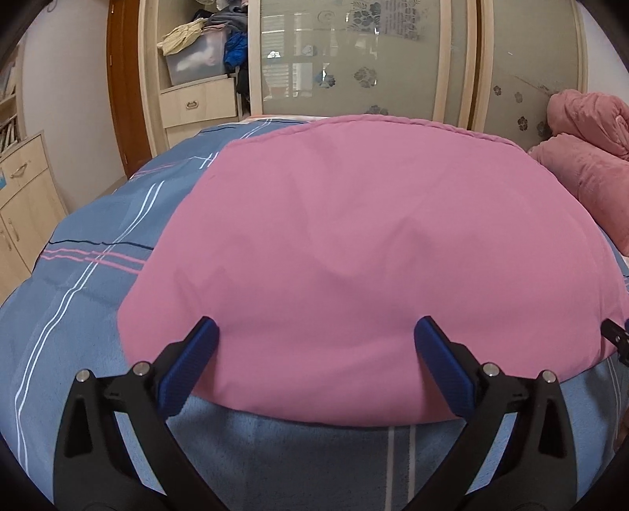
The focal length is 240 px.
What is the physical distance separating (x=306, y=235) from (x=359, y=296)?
46 millimetres

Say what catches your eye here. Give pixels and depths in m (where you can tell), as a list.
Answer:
- blue striped bed cover [98,283]
- large pink cloth [354,244]: 0.126 m

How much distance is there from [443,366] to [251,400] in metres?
0.086

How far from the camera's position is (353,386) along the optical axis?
0.305ft

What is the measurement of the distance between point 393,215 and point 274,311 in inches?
3.31

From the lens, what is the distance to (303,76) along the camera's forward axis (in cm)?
75.4

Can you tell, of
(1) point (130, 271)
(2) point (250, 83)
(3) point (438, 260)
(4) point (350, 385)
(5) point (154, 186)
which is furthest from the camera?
(2) point (250, 83)

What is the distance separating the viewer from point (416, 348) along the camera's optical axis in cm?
9.8

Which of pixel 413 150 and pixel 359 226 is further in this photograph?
pixel 413 150

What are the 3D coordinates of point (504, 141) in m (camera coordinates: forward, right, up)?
(0.217, 0.248, 0.142)

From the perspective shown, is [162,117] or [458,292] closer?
[458,292]

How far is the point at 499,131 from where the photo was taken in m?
0.772

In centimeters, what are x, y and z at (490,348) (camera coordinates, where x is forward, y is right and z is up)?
(9.0, 8.8, -4.9)

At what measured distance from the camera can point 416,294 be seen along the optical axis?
10.8 centimetres

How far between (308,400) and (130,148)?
84.37 inches

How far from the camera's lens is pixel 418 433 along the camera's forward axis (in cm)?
9.3

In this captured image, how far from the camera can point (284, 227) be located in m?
0.140

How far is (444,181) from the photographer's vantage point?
15.4cm
